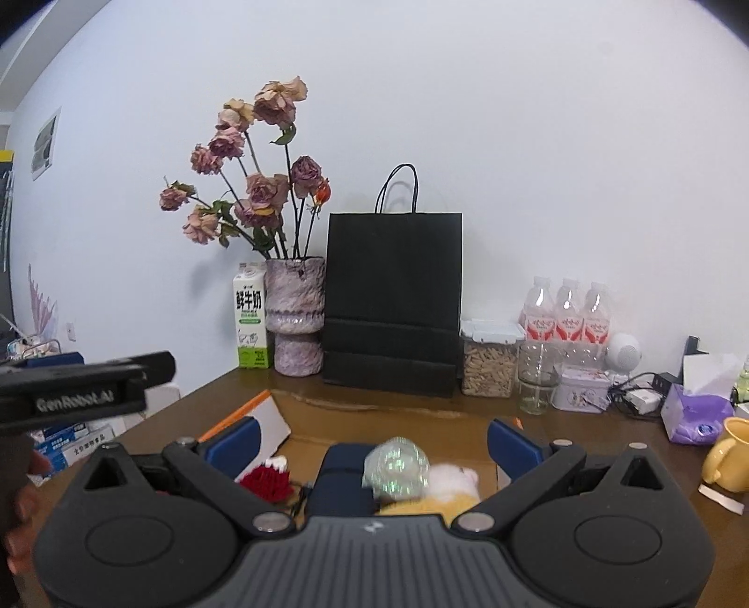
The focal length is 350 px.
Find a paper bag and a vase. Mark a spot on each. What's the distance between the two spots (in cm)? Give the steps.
Paper bag: pixel (392, 300), depth ≈ 62.2 cm
Vase: pixel (295, 318), depth ≈ 67.2 cm
Gap across the image ≈ 18.9 cm
Depth gap = 67.2 − 62.2 = 5.0 cm
Straight-line distance = √(gap across the image² + depth gap²) = √(18.9² + 5.0²) = 19.6 cm
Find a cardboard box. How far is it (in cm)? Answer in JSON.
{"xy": [398, 419], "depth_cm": 42.6}
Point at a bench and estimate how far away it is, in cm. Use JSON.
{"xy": [585, 423], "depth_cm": 49.9}
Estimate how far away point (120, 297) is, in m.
0.985
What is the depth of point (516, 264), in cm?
64.8
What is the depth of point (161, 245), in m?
0.879
